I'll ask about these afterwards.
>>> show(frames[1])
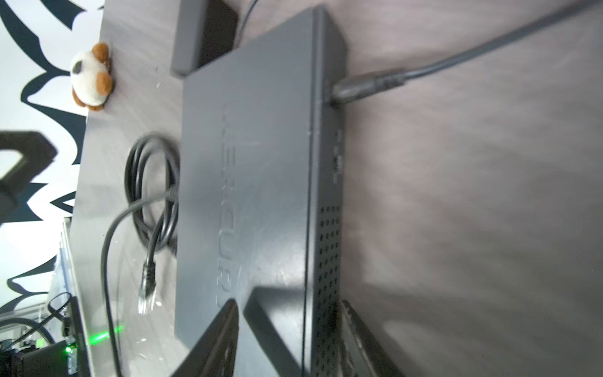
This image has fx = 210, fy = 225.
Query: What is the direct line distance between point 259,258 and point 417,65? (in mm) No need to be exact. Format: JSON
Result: {"result_mm": 99}
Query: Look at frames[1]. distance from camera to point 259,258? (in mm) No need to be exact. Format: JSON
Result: {"result_mm": 97}
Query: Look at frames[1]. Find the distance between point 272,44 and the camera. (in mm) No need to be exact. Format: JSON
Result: {"result_mm": 95}
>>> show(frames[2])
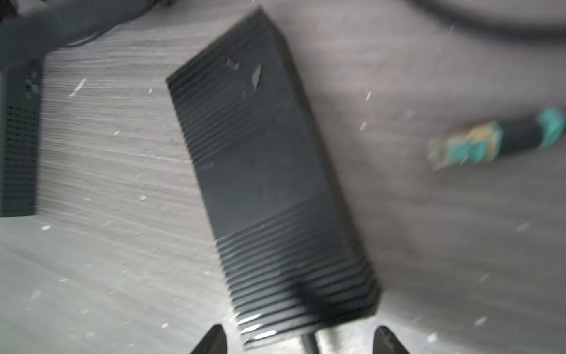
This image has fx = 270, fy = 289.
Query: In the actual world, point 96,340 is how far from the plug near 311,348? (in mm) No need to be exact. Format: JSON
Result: {"result_mm": 183}
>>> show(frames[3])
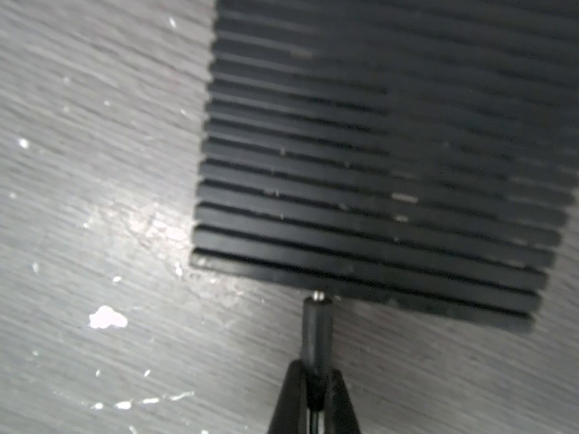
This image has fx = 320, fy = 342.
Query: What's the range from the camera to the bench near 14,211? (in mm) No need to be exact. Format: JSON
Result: {"result_mm": 99}
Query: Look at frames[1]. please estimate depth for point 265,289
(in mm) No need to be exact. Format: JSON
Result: {"result_mm": 94}
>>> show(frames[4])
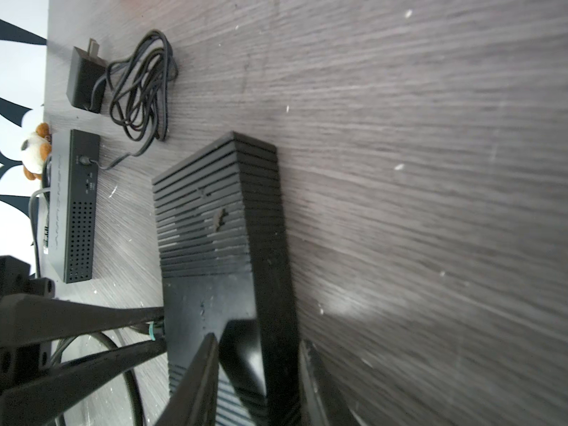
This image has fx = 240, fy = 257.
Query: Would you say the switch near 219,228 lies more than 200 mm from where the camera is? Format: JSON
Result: {"result": false}
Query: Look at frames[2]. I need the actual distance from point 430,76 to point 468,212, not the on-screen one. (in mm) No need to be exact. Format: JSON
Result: {"result_mm": 61}
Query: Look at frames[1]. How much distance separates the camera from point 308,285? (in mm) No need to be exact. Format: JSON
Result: {"result_mm": 83}
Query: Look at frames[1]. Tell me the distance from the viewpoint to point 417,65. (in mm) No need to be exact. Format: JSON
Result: {"result_mm": 82}
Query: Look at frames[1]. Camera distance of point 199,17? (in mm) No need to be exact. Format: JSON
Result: {"result_mm": 129}
